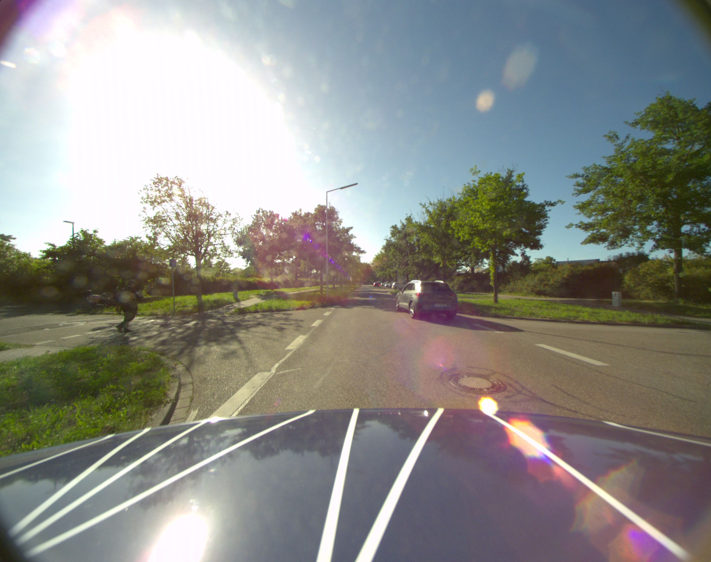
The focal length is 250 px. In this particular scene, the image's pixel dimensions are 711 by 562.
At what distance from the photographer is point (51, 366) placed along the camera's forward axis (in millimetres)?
5021

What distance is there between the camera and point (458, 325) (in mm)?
9277

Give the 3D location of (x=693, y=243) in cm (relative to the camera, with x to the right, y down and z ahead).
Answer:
(1468, -175, 1091)

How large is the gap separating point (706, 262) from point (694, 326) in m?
9.87

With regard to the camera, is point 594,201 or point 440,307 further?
point 594,201

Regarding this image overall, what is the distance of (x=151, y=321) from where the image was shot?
469 inches

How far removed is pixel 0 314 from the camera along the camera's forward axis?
15.1m

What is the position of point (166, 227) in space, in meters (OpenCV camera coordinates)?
(-12.61, -3.73, 16.50)

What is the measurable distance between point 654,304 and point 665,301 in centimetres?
107

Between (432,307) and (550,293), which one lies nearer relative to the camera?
(432,307)

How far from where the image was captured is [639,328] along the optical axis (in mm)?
8970

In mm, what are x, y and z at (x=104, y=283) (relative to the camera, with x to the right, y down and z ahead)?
(-21502, -61, 21305)

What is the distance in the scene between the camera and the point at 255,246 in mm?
32182

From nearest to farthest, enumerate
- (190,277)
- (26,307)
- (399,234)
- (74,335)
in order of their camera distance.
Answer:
(74,335) → (26,307) → (190,277) → (399,234)

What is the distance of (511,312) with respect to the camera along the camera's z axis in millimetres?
11816

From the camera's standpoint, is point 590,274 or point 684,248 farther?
point 590,274

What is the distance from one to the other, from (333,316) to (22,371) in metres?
9.14

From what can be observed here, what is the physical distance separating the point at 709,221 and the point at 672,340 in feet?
33.1

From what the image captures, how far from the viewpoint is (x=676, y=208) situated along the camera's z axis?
1094 centimetres

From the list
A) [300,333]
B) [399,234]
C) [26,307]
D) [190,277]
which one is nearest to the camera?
[300,333]

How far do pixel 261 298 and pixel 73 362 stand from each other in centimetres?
1697

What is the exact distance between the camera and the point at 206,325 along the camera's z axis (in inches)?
401

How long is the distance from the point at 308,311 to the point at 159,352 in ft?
26.5
